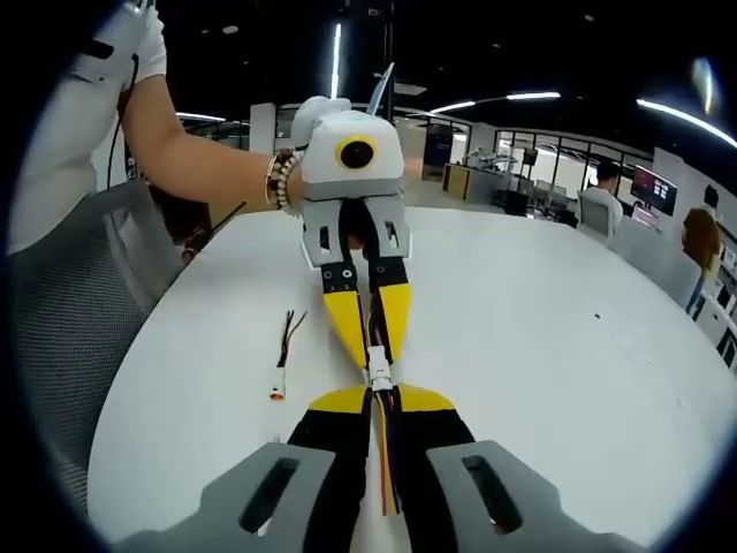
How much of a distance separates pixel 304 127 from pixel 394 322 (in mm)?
157

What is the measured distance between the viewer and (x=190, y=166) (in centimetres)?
20.0

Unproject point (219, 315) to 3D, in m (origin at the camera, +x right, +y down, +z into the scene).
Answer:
(-0.165, 0.037, 0.215)

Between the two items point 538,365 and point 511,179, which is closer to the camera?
point 538,365

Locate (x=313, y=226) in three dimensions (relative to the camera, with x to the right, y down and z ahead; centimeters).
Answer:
(-4.7, -4.0, 17.4)

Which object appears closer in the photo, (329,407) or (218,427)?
(329,407)

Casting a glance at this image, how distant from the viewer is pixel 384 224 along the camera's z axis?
0.179 m

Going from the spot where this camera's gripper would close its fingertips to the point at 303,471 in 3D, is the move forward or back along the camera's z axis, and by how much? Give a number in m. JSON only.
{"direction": "back", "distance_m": 0.081}

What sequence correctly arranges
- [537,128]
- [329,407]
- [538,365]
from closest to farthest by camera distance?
1. [329,407]
2. [538,365]
3. [537,128]

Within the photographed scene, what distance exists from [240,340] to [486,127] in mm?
7036

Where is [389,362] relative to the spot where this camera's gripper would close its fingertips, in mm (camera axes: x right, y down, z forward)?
(-4, -6, 12)

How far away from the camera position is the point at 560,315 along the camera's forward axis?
0.249 m

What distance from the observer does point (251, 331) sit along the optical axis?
20.2 centimetres

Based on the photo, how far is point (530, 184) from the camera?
423.6cm

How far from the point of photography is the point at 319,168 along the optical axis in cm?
15.6

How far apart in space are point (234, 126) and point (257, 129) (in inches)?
25.15

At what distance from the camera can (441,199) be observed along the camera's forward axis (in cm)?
437.2

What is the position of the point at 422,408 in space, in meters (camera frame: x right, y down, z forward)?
(0.018, 0.051, 0.087)

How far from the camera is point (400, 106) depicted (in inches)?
192.64

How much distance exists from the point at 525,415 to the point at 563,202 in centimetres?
538.4

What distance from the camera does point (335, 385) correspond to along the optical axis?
164 mm

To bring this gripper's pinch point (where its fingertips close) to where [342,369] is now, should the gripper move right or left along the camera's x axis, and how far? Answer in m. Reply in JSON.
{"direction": "left", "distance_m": 0.038}

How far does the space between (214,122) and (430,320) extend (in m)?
6.821

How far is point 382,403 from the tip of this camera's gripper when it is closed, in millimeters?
17

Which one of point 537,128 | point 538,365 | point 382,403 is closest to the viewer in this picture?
point 382,403

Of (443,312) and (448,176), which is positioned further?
(448,176)

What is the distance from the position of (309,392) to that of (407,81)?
220.60 inches
